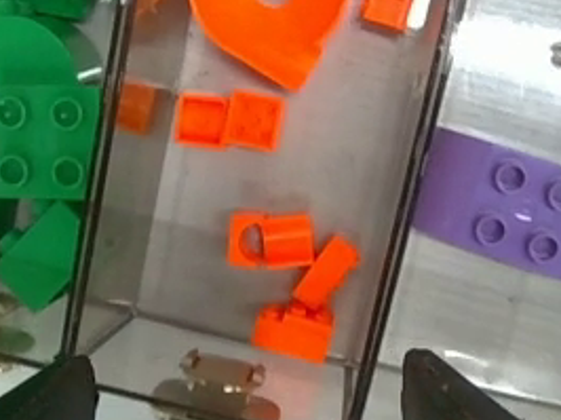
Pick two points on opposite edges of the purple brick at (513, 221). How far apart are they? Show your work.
Actual span ≈ 3.1 cm
Opposite edges: (501, 260), (535, 157)
Apparent span = √((535 − 501)² + (260 − 157)²) = 108 px
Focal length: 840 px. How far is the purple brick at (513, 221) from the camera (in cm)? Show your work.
Distance from the camera = focal length × actual span ÷ apparent span = 840 × 3.1 ÷ 108 = 24.1 cm
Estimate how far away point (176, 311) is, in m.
0.280
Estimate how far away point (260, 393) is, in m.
0.237
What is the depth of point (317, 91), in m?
0.262
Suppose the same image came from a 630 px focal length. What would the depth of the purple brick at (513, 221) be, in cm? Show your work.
Distance from the camera = focal length × actual span ÷ apparent span = 630 × 3.1 ÷ 108 = 18.1 cm
